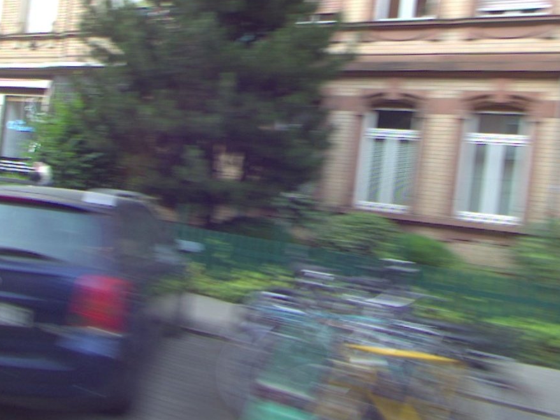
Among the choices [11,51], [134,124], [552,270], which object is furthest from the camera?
[11,51]

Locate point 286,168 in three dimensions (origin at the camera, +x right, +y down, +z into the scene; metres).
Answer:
(0.08, -0.68, 10.70)

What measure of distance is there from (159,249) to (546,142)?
8.55 meters

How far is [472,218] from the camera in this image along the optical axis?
39.7 feet

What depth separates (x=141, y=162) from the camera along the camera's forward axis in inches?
409

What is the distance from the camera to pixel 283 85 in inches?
388

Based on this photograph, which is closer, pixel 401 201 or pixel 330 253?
pixel 330 253

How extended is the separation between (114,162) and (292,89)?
3.39 meters

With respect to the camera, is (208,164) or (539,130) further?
(539,130)

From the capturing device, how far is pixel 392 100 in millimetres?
12606

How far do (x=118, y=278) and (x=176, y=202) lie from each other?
6819mm

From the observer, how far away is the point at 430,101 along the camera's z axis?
12268mm

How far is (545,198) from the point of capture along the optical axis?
11428mm

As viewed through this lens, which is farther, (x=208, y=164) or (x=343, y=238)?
(x=208, y=164)

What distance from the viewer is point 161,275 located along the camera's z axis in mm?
4704

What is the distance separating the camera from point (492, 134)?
1205 centimetres

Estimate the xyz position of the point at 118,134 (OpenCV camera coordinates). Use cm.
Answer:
(-299, -134, 1142)

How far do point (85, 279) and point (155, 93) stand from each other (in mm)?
7636

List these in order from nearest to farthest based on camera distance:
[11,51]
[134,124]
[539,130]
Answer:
[134,124] → [539,130] → [11,51]

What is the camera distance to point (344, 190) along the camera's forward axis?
506 inches

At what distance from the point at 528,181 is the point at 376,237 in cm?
393

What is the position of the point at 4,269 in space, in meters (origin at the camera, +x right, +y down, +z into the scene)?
(-1.55, 0.32, 3.41)

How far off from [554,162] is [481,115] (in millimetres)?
1582
